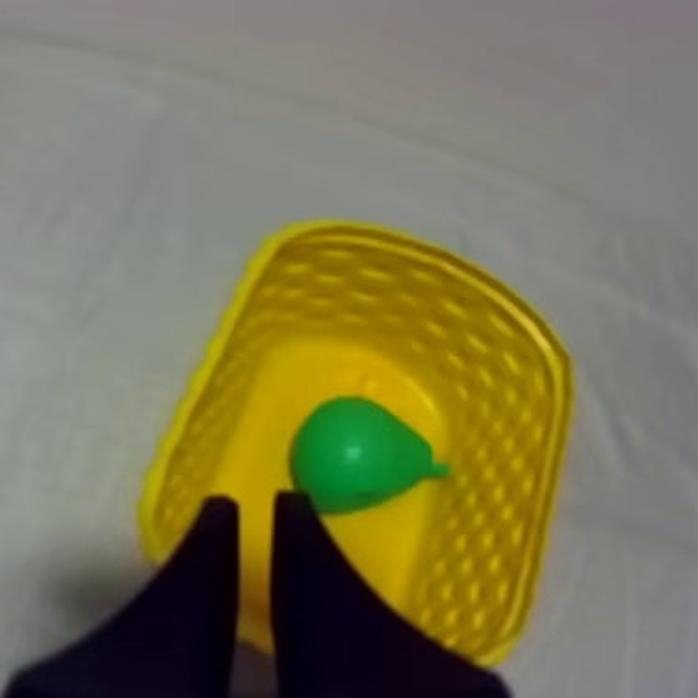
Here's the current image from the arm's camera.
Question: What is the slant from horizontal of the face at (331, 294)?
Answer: about 83 degrees

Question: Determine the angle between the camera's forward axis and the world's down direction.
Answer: about 30 degrees

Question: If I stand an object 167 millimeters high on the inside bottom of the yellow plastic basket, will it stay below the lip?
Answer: nope

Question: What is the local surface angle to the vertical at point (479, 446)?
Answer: about 18 degrees

